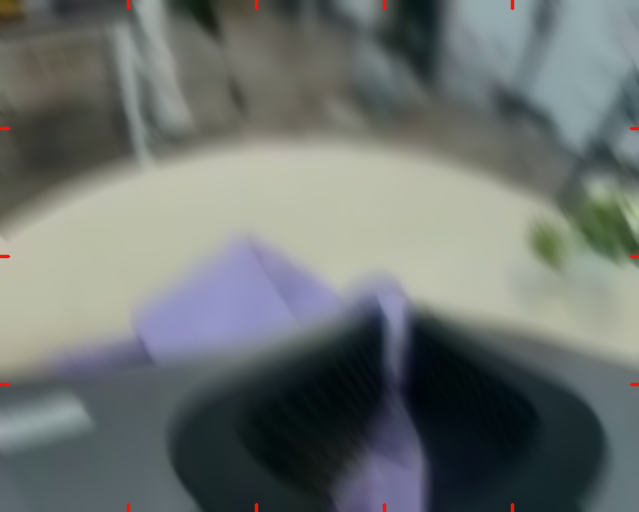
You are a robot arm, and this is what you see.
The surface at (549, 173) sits 1.87 m from the camera.
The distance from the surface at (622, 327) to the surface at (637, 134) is 2.63 m.
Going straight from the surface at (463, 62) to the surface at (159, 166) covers 2.82 m.
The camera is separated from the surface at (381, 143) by 1.88 m.
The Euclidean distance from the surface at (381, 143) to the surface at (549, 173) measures 1.16 m.
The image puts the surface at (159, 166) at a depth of 0.48 m.
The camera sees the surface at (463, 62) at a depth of 2.40 m.
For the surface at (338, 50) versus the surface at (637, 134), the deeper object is the surface at (338, 50).
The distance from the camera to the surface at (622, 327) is 0.36 m.
